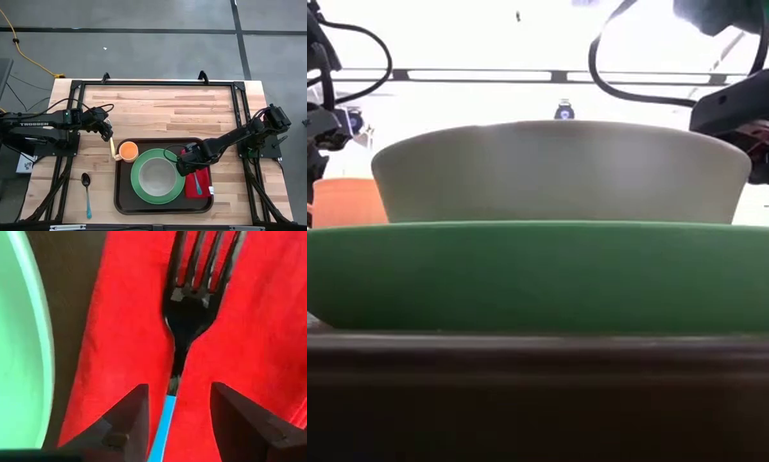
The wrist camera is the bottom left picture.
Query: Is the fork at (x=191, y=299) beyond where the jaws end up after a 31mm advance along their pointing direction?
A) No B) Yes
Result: A
